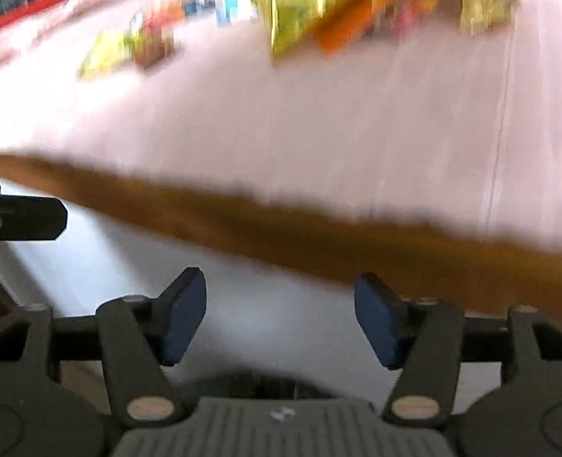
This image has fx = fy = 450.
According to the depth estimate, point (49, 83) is 0.346 meters from the camera.
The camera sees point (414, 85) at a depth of 0.225 meters.
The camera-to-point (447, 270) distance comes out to 0.156 meters.
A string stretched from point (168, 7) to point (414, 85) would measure 0.281 meters.
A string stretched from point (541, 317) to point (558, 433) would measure 0.038 meters.
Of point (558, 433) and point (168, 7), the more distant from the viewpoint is point (168, 7).
